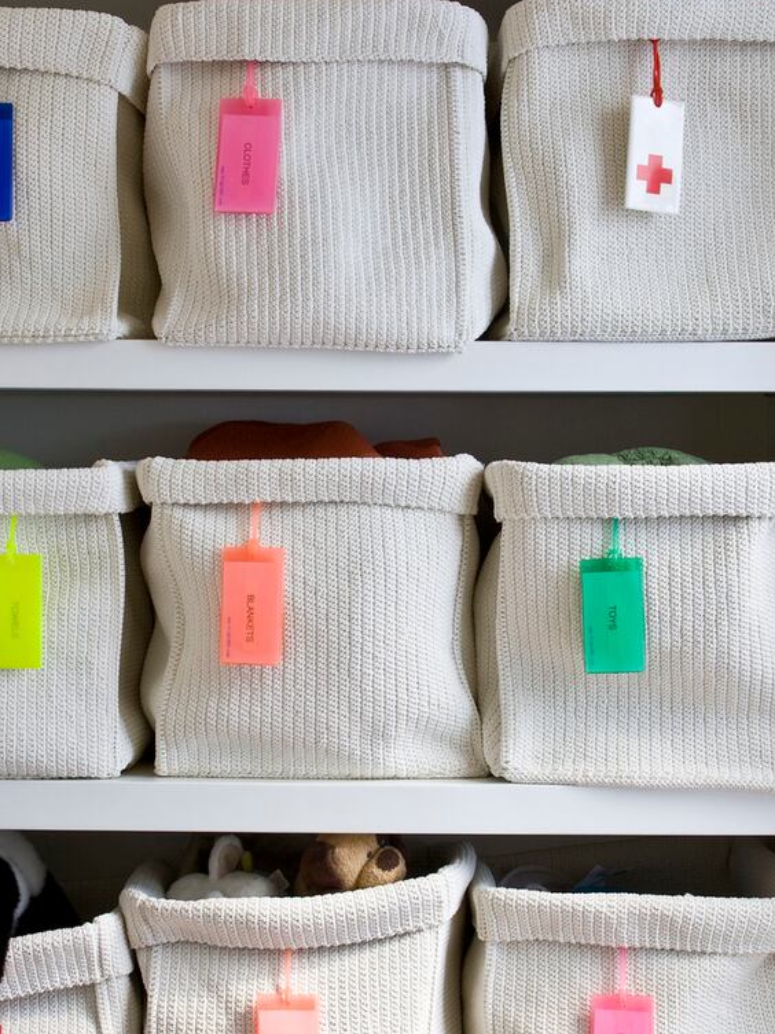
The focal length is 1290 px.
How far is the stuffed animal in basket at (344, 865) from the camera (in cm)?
141.3
